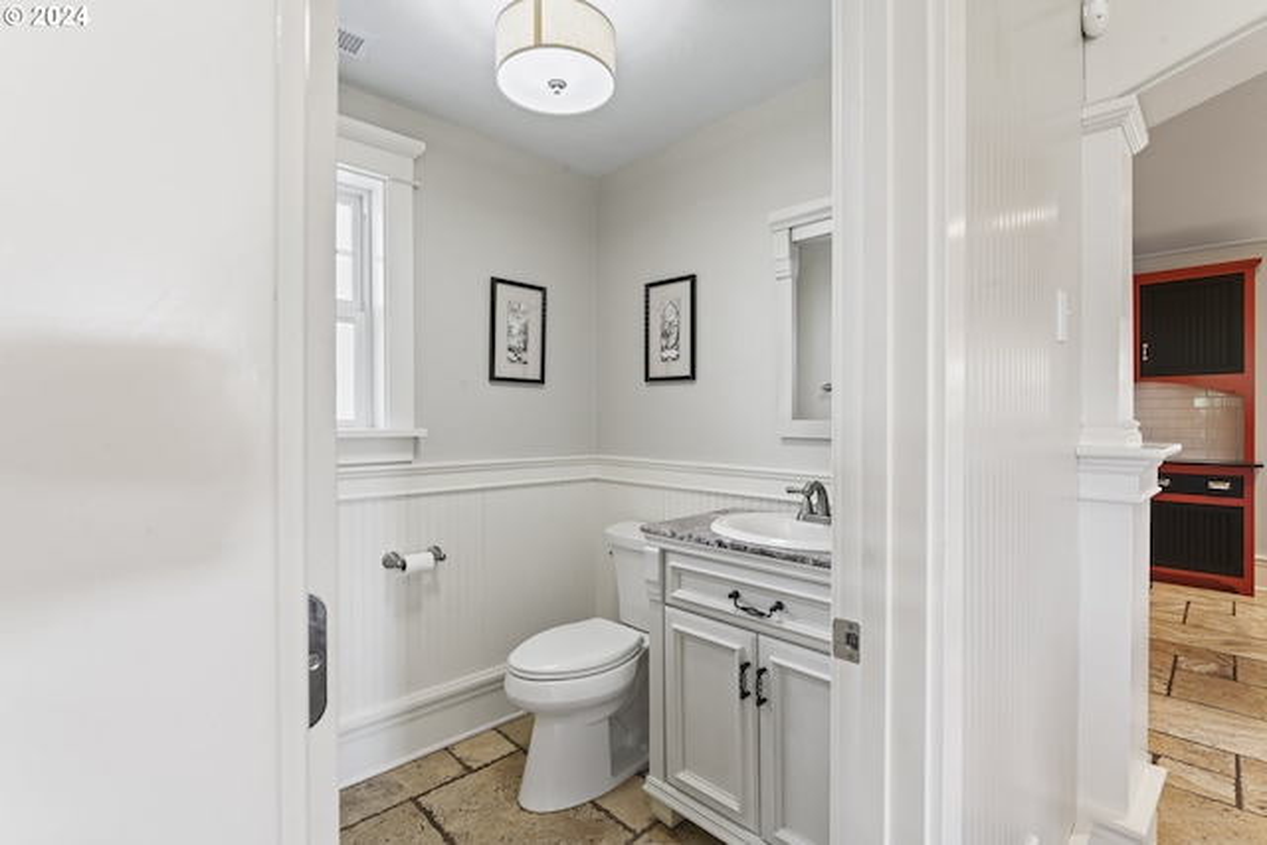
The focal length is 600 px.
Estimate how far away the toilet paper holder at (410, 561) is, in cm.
216.2
